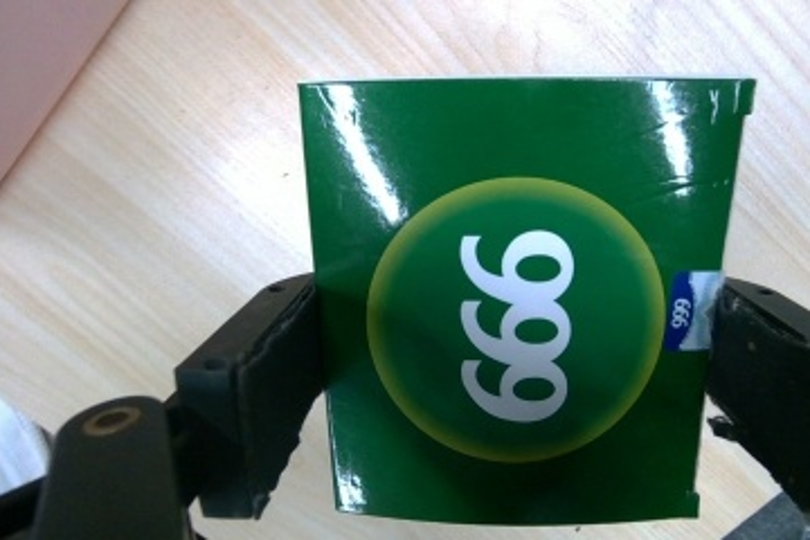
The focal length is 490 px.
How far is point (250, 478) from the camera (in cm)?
6.7
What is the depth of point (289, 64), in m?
0.171
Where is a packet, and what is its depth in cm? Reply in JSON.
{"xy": [518, 196], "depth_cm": 7.9}
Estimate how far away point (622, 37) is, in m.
0.169
